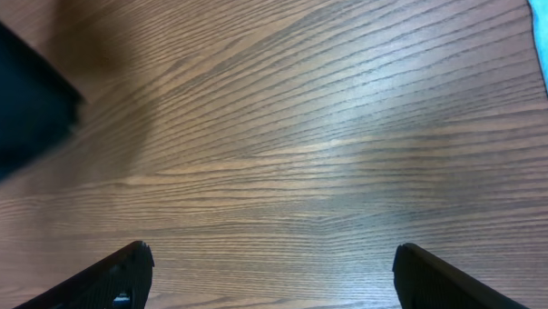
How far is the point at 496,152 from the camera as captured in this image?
0.754 feet

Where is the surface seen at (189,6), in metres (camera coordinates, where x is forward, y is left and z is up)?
(0.312, 0.091, 0.159)

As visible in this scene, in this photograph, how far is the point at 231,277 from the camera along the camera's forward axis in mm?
349

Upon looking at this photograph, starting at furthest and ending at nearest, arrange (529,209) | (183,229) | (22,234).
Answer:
(22,234), (183,229), (529,209)

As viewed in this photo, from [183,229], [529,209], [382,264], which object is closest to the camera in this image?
[529,209]

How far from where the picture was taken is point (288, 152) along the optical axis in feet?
0.971

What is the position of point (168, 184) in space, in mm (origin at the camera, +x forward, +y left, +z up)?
(362, 130, -37)

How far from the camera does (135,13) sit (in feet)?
1.115

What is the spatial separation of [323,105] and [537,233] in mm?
196

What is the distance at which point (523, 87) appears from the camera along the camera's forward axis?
0.711ft

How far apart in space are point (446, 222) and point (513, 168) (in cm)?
6.5

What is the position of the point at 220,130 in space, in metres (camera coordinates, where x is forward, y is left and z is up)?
(0.321, 0.058, 0.026)

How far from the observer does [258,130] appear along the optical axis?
30.5 cm

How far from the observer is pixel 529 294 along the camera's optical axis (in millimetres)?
237

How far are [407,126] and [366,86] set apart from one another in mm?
49

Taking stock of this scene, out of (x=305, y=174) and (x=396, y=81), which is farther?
(x=305, y=174)

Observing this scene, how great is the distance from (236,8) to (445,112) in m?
0.216

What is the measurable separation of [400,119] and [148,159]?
293 mm

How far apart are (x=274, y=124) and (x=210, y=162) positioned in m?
0.090

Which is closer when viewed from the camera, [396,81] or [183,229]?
[396,81]

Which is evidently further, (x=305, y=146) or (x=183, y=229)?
(x=183, y=229)

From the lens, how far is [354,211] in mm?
280

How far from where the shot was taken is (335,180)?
28.3cm
